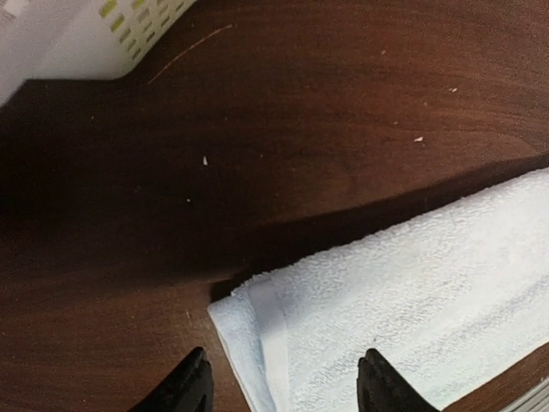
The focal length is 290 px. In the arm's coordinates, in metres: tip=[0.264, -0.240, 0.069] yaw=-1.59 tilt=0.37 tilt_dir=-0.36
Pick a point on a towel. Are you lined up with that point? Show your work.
Towel: pixel (443, 291)
Where the gripper would land: (272, 312)
Offset right in the image: about 0.103 m
Offset up in the image: about 0.002 m
Image right, in the arm's axes = (cos(yaw), sin(yaw)) = (cos(-1.59), sin(-1.59)) = (-0.019, -1.000)
Image up, in the arm's axes = (-sin(yaw), cos(yaw)) = (1.000, -0.019)
Move = offset right * image right + offset up * image up = 0.103 * (-0.019, -1.000) + 0.002 * (1.000, -0.019) = (0.000, -0.103) m
Goal = tip + move = (0.264, -0.240) + (0.000, -0.103) = (0.264, -0.343) m
Length of the move = sqrt(0.000^2 + (-0.103)^2) = 0.103 m
Lined up (within 0.02 m)? 0.103 >= 0.02, so no
